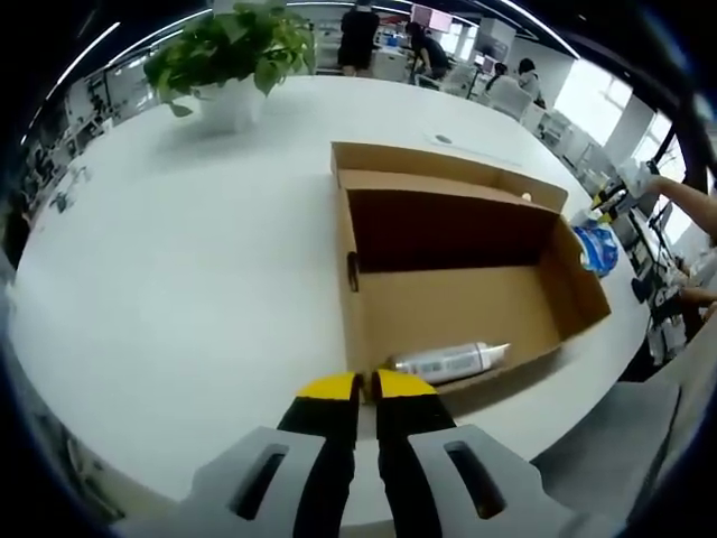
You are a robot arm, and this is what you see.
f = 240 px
Okay, the surface at (492,350) versus the surface at (407,383): which one's closer to the camera? Answer: the surface at (407,383)
Okay, the surface at (477,363) versus the surface at (478,308): which one's closer to the camera? Answer: the surface at (477,363)
How far off is the surface at (201,277) from whoever took this picture? Answer: 0.211 meters
